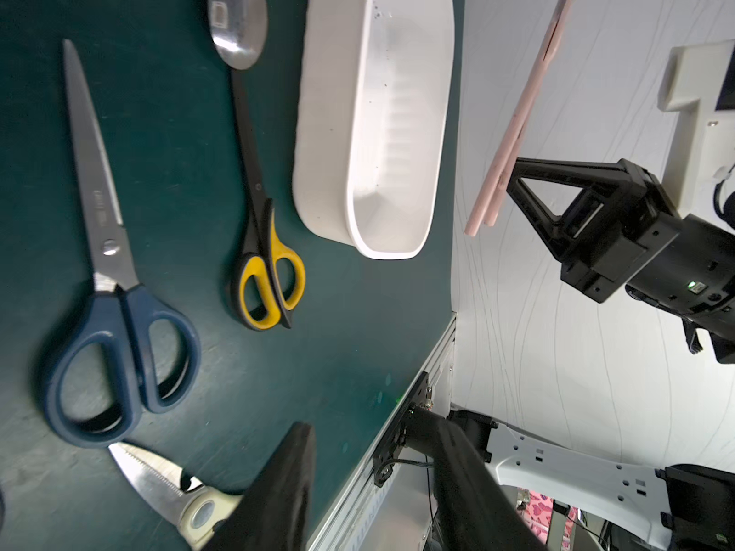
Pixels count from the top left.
How far in front of the tool tip does the scissors seen at (119, 318) sit along the approach axis, ignoring sideways offset? Measure in meters.
Approximately 0.057 meters.
how to center the jaws on the scissors seen at (119, 318)? left or right, up or down, how much
Measure in meters.
0.121 meters left and 0.003 meters up.
